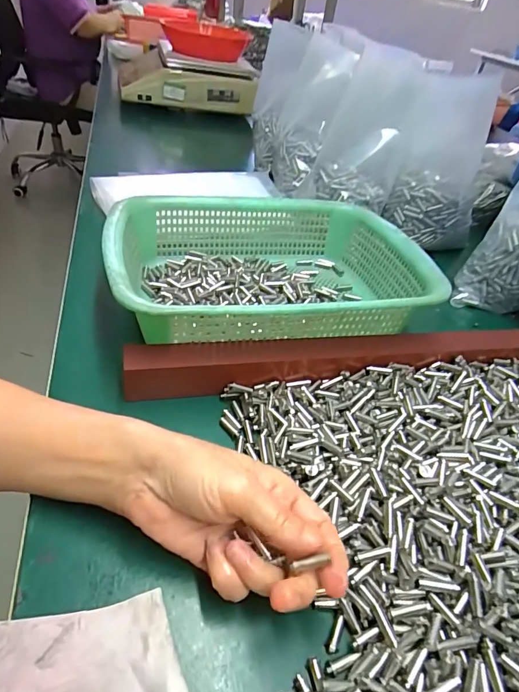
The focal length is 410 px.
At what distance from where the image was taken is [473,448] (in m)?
0.316

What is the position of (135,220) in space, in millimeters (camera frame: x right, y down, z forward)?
(-133, -135, 439)

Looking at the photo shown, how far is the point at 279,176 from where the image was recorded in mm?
693

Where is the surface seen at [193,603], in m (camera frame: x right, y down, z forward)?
(-0.037, 0.145, 0.229)

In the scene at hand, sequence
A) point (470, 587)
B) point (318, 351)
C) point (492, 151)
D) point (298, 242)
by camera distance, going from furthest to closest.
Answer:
point (492, 151) → point (298, 242) → point (318, 351) → point (470, 587)

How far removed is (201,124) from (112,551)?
3.327 ft

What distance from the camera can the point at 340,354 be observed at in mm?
350

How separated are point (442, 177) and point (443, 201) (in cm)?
6.8

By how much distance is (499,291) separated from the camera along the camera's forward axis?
496 millimetres

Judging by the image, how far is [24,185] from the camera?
2.303m

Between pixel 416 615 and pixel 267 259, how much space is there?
392 millimetres

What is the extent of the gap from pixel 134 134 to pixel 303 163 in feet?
1.890

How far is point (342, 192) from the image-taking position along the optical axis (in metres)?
0.552

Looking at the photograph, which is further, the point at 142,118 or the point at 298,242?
the point at 142,118

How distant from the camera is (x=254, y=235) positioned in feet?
1.647

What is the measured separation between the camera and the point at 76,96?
2.249 m

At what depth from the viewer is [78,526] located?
245 millimetres

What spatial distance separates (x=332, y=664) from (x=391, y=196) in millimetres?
544

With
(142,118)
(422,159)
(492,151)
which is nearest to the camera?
(422,159)

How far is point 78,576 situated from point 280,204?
16.34 inches

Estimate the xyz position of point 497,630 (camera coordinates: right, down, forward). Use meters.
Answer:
(0.123, 0.147, 0.212)

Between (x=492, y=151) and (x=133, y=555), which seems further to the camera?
(x=492, y=151)

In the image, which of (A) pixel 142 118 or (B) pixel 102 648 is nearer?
(B) pixel 102 648
